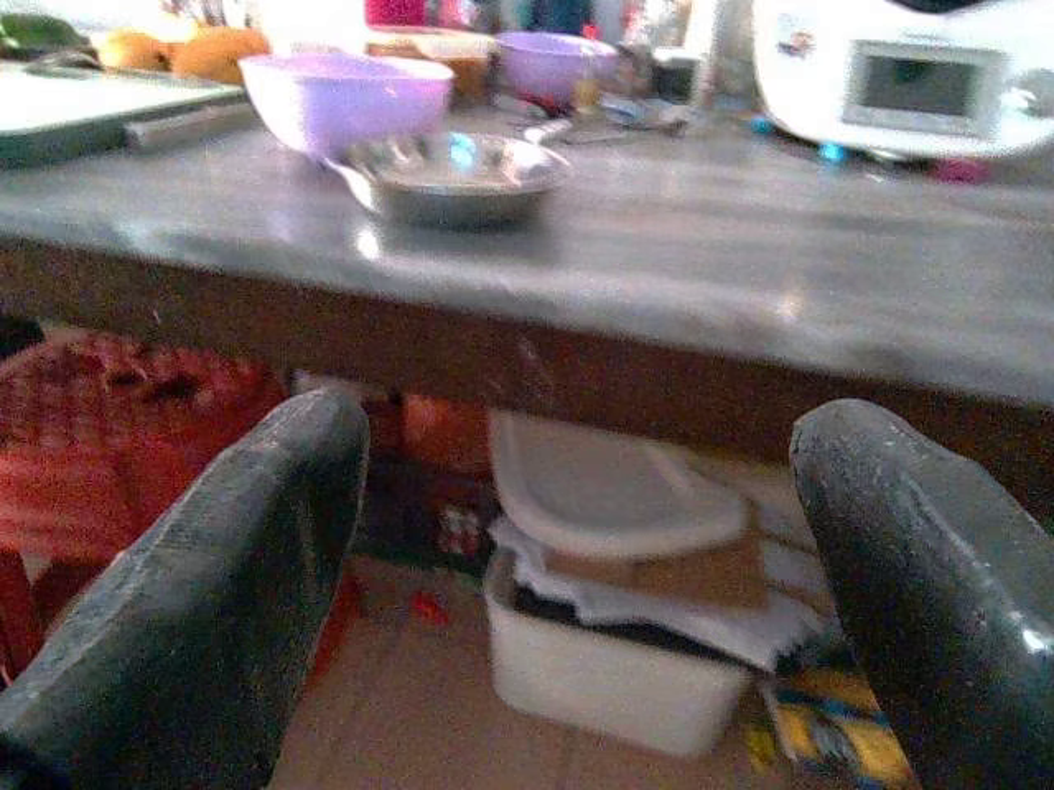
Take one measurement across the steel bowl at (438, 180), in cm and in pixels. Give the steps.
True size ≈ 12.0 cm
Endpoints: (346, 180), (564, 180)
Size in the image = 564 − 346 = 218 px
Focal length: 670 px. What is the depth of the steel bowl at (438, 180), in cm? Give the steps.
Depth = focal length × true size / size in the image = 670 × 12.0 / 218 = 36.9 cm
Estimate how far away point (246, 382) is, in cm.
69.4
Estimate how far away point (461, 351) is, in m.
0.34
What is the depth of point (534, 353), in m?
0.33
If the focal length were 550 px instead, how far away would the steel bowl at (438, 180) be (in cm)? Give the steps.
Depth = focal length × true size / size in the image = 550 × 12.0 / 218 = 30.3 cm
